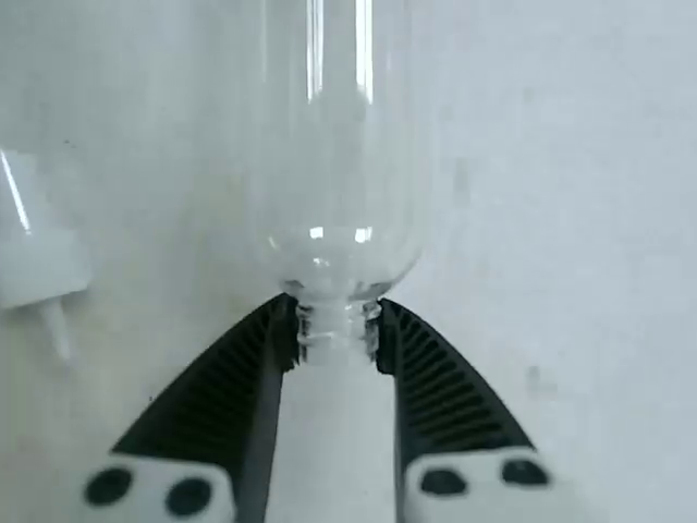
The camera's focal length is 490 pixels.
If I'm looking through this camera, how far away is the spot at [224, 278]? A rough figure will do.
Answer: 14 centimeters
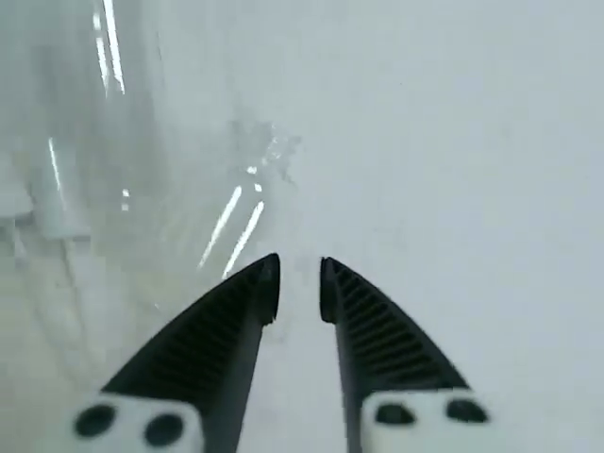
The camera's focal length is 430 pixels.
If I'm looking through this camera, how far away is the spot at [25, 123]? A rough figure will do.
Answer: 20 centimeters
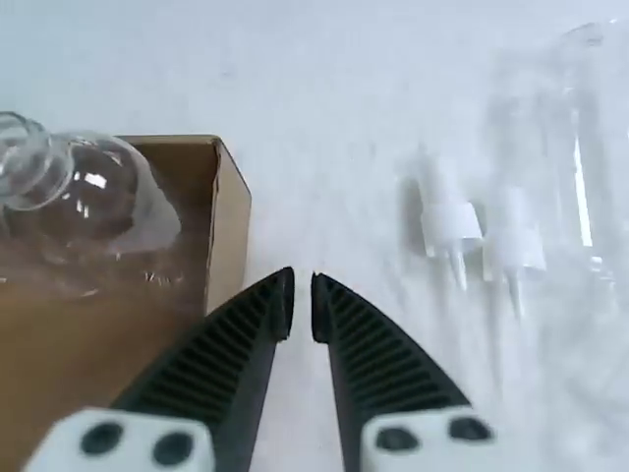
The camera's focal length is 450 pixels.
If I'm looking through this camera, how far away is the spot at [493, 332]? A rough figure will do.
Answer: 18 centimeters
